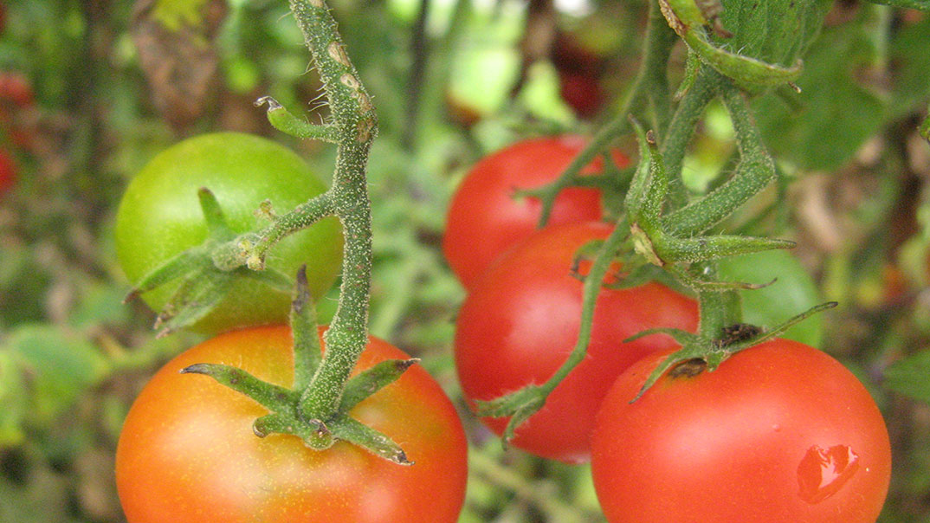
camera depth of the green calyx at 303,375 (cm): 19.1
depth reading for the green tomato at 238,196 (cm): 21.0
the red tomato at 287,492 depth from viewpoint (cm): 18.5
